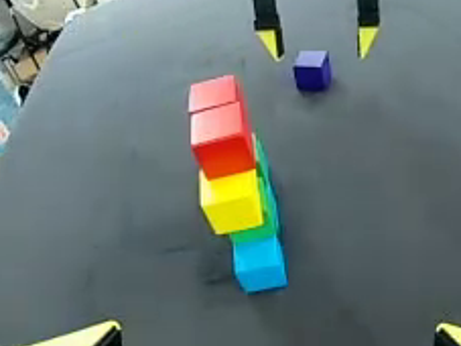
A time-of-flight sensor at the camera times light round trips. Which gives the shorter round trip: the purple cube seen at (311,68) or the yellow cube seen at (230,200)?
the yellow cube

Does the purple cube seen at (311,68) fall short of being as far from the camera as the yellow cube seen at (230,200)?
no

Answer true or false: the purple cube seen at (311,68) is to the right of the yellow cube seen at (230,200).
true

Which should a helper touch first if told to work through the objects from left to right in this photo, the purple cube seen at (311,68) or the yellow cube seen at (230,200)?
the yellow cube

